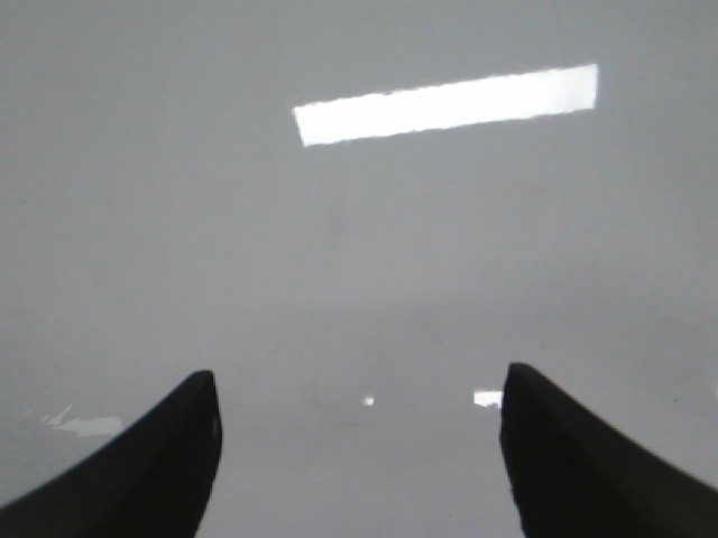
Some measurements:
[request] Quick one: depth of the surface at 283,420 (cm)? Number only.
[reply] 34.4
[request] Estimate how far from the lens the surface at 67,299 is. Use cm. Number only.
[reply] 37.3
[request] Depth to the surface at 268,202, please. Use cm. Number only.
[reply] 36.8
